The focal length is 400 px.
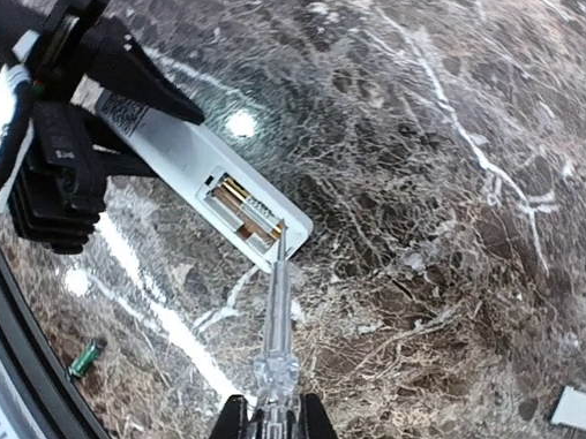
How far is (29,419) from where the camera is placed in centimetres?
24.3

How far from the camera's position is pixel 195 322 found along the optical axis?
247 millimetres

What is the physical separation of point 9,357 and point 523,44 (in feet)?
1.600

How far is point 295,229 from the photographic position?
211 millimetres

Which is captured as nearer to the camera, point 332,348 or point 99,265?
point 332,348

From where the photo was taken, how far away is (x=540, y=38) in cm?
25.7

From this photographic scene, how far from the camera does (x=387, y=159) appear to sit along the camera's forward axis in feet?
0.830

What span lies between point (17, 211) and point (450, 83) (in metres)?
0.269

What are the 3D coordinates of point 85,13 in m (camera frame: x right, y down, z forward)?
(-0.087, -0.088, 0.136)

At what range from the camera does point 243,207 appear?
214 millimetres

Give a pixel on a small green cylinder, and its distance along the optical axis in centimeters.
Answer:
[84,358], 24.2 centimeters

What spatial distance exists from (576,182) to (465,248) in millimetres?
105

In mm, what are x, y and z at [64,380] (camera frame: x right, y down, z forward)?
(-172, 124, 248)

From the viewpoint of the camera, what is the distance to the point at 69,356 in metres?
0.251

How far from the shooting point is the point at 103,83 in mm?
156

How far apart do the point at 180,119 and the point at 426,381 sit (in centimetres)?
21.5

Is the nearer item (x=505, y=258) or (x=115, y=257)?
(x=505, y=258)

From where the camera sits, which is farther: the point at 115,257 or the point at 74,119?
the point at 115,257
